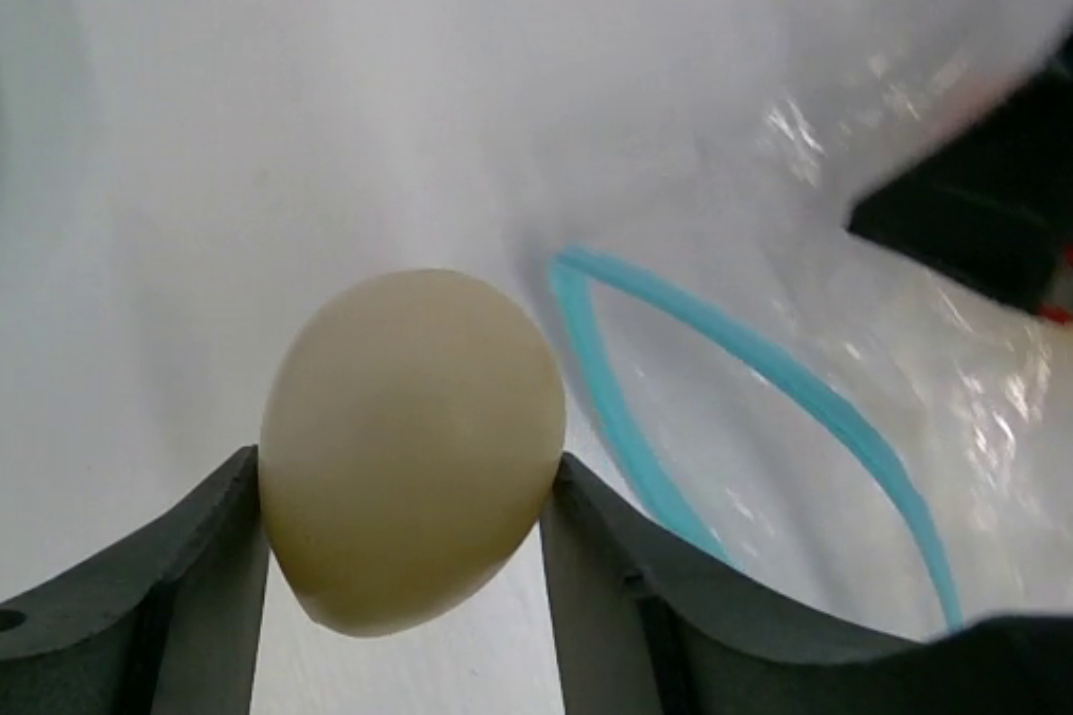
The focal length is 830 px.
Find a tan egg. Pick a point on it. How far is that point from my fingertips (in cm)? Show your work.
Where the fingertips would meet: pixel (413, 474), depth ≈ 14.9 cm
Tan egg: pixel (413, 424), depth ≈ 14.4 cm
Ahead = object depth − fingertip depth = 14.4 − 14.9 = -0.5 cm
Right of the fingertips ≈ 0.0 cm
Down from the fingertips ≈ -0.9 cm
Distance = √(ahead² + right² + down²) = √((-0.5)² + 0.0² + (-0.9)²) = 1.0 cm
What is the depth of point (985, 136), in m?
0.239
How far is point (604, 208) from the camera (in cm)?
31.9
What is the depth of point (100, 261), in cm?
32.3
